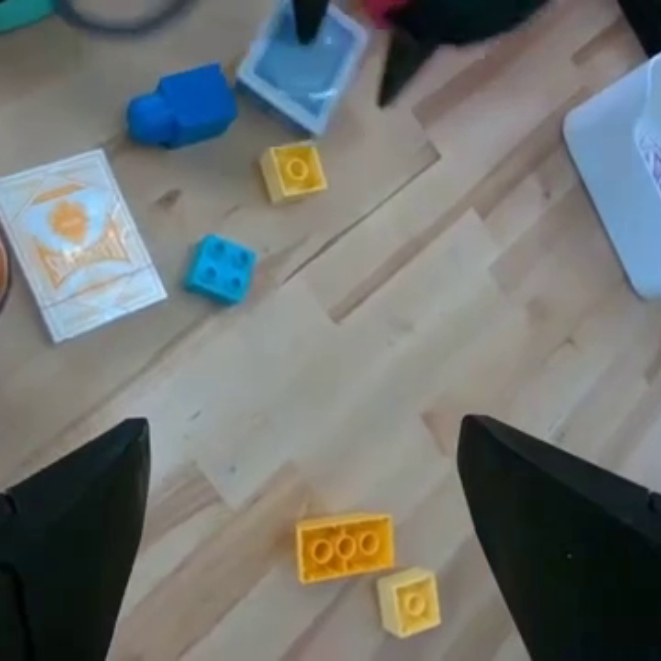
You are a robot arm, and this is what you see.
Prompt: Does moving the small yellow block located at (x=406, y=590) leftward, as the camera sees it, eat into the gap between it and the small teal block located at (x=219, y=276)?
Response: Yes

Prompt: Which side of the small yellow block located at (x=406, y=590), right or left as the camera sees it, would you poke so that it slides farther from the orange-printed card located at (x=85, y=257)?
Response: Left

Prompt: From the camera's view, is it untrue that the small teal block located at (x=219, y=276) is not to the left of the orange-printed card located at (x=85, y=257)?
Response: No

